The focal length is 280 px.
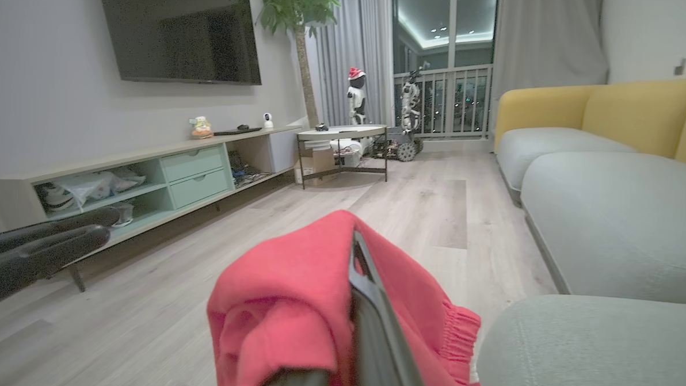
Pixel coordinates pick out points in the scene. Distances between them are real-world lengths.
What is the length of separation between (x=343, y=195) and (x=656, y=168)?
1.641 meters

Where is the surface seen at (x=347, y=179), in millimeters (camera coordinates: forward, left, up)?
(2637, -42, 118)

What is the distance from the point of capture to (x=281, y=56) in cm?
290.2

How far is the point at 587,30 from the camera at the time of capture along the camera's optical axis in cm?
262.3

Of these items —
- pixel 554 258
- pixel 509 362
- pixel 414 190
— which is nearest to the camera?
pixel 509 362

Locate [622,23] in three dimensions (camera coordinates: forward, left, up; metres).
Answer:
(2.298, -2.323, 1.410)

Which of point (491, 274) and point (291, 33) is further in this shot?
point (291, 33)

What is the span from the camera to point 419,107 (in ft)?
11.522

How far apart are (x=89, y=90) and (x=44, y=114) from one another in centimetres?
24.6

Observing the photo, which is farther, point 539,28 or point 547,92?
point 539,28

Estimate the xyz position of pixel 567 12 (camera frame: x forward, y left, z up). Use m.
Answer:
(2.695, -2.145, 1.731)

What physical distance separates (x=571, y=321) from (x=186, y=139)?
2.195 m

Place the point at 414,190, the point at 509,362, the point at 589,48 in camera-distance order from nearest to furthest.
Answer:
the point at 509,362 → the point at 414,190 → the point at 589,48

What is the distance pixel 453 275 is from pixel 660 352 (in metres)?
0.805

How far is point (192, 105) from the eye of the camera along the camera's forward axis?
2.022 m

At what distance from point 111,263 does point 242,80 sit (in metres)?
1.599

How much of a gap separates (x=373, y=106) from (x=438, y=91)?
830 mm

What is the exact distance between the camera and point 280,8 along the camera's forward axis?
2.627 m

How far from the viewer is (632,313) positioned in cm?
38.6

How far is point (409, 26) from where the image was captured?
361.7 centimetres

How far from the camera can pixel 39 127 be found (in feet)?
4.214

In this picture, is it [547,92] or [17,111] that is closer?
[17,111]

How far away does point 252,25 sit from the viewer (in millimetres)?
2422
